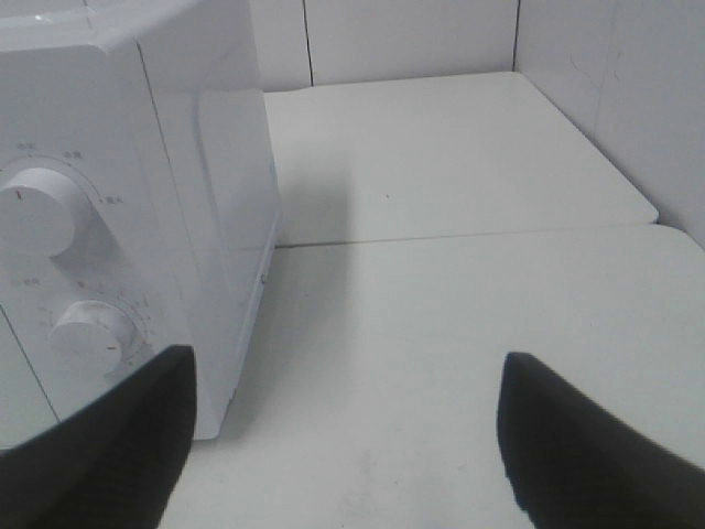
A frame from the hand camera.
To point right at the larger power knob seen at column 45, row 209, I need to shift 5 inches left and 0 inches up.
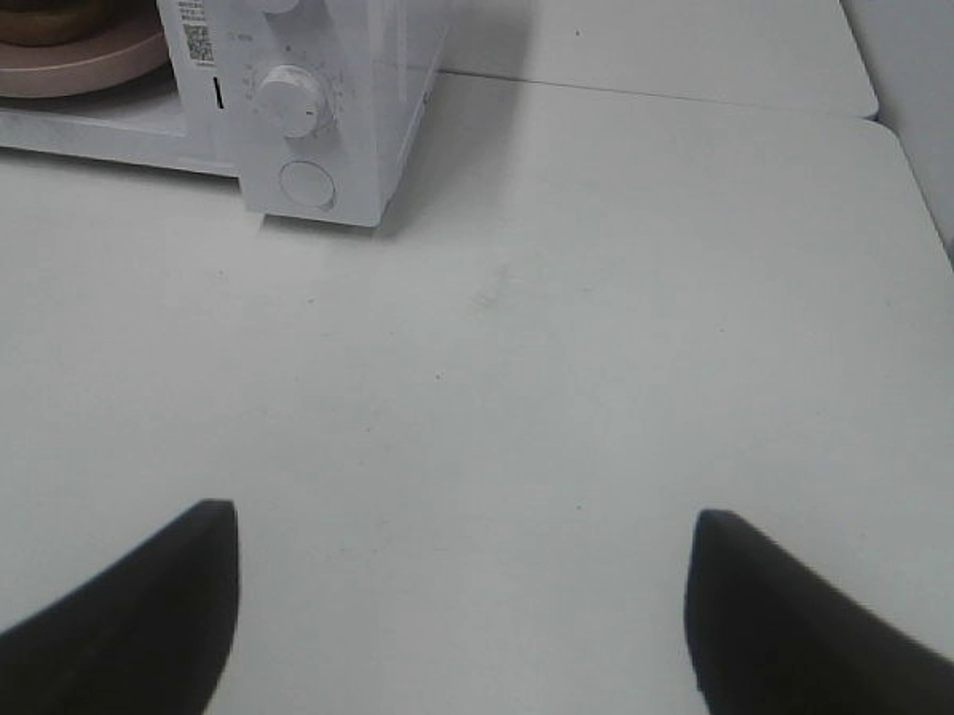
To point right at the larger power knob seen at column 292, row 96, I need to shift 4 inches left and 2 inches up.
